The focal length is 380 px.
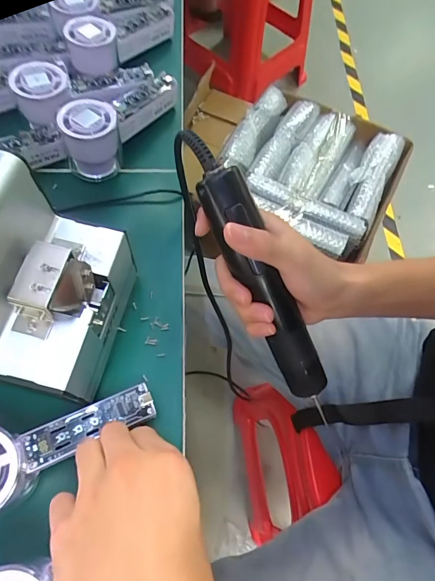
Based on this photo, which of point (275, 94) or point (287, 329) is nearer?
point (287, 329)

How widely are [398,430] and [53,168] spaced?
1.540ft

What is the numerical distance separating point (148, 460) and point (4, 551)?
0.179 metres

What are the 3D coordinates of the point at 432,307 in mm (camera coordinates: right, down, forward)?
(188, 15, 336)

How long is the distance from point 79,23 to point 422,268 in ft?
1.424

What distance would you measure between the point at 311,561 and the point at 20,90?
22.62 inches

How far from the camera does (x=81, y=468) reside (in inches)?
8.77

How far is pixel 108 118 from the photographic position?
36.5 cm

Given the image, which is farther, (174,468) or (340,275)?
(340,275)

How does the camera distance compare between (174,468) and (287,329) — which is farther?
(287,329)

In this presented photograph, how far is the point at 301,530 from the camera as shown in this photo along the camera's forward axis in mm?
461

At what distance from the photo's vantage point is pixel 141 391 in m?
0.287

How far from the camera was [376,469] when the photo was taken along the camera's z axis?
44.3cm

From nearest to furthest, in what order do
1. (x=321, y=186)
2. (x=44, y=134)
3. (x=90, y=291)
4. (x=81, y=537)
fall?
1. (x=81, y=537)
2. (x=90, y=291)
3. (x=44, y=134)
4. (x=321, y=186)

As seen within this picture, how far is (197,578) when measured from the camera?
0.166 meters

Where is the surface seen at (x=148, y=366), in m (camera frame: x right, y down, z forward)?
(-0.059, 0.065, 0.325)

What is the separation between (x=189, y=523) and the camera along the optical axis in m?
0.182

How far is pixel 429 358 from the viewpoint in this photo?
0.427 meters

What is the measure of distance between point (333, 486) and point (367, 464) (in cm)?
9.0

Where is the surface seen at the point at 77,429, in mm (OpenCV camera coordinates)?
(-99, 98, 268)

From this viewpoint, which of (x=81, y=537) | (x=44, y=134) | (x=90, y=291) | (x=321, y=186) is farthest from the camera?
(x=321, y=186)

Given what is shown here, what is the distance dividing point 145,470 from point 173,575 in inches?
1.97

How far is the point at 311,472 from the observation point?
1.801 feet
